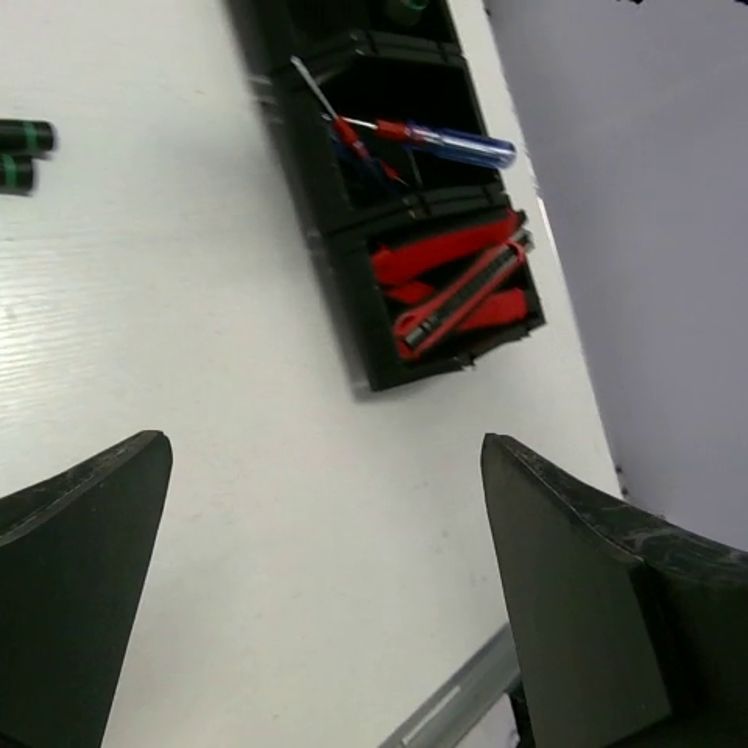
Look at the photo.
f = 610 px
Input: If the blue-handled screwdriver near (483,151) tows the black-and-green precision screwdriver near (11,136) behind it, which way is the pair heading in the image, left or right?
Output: right
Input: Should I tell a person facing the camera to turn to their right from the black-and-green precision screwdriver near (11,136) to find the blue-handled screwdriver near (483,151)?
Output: no
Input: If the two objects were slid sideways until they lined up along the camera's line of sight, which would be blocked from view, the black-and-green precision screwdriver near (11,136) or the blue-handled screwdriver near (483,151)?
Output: the blue-handled screwdriver
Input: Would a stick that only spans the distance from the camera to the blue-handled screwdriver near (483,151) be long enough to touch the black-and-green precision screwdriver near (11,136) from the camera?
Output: yes
